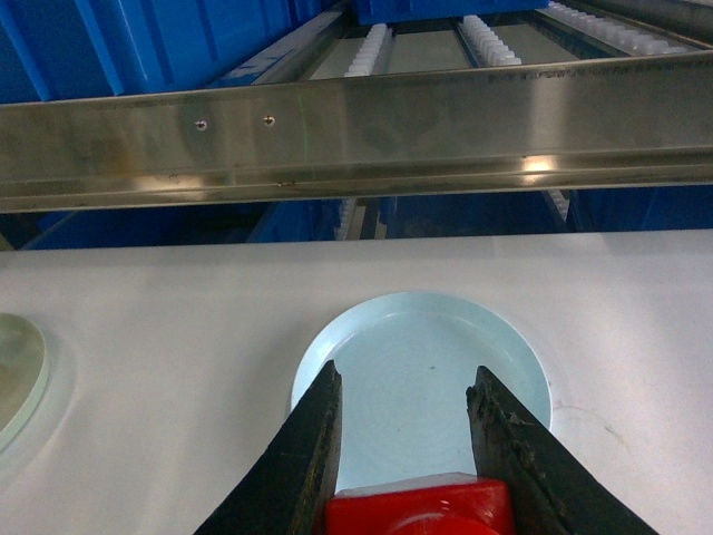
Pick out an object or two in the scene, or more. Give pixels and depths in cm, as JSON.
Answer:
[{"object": "red block", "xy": [418, 507], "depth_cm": 6.9}, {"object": "pale blue dish", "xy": [496, 358], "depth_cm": 35.6}]

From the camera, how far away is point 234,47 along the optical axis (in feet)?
1.66

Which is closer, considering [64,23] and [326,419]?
[326,419]

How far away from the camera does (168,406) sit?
14.11 inches

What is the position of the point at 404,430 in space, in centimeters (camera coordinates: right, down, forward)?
(3.0, 11.2, 32.2)

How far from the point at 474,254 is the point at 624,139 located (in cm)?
16.2

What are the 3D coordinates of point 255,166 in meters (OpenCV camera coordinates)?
(-0.093, -0.094, 0.386)

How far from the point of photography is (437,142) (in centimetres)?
35.6

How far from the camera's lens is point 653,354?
1.143ft

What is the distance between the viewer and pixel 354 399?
34.3 centimetres

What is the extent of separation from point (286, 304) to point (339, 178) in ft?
0.42

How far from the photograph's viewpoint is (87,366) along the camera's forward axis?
15.49 inches

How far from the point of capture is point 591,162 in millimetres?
359

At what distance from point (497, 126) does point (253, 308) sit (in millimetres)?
267

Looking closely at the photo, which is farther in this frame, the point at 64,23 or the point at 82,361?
the point at 82,361

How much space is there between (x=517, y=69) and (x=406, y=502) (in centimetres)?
32.1

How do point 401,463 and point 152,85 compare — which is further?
point 152,85

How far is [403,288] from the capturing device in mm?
424
